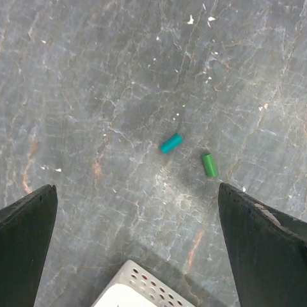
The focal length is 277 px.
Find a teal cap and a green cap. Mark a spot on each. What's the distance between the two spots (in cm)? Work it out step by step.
Teal cap: pixel (171, 143), depth ~ 36.2 cm
Green cap: pixel (209, 164), depth ~ 35.6 cm
Gap in the image plane ~ 5.6 cm
Depth gap = 36.2 - 35.6 = 0.6 cm
Distance = sqrt(gap in the image plane**2 + depth gap**2) = sqrt(5.6**2 + 0.6**2) = 5.6 cm
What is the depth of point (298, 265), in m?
0.07
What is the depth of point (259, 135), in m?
0.35
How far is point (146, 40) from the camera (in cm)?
35.7
